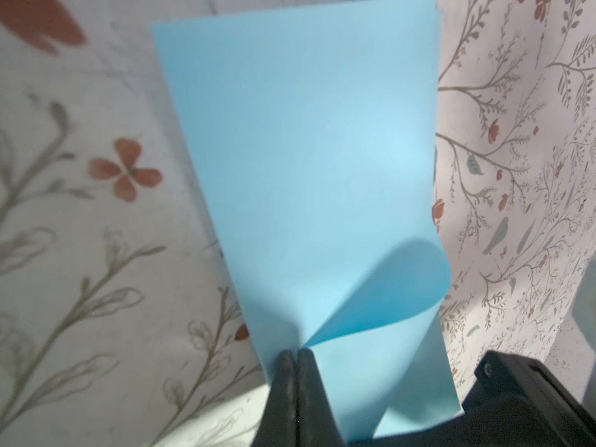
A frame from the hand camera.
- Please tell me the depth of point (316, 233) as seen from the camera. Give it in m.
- 0.086 m.
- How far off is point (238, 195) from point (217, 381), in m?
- 0.059 m.
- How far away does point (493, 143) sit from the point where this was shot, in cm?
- 13.6 cm.
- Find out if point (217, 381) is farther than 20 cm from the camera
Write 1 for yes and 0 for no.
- 0
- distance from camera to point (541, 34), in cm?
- 13.1 cm.
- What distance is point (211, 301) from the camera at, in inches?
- 2.9 in.
